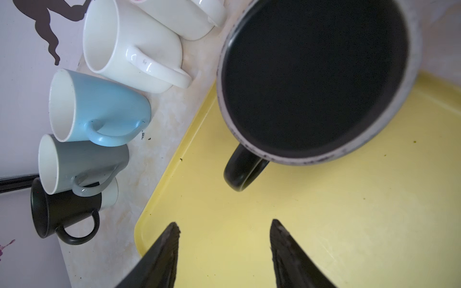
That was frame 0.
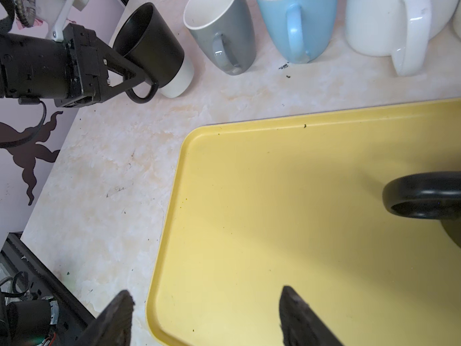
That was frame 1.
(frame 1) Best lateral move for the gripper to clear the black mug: right.
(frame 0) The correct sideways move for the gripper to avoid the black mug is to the left.
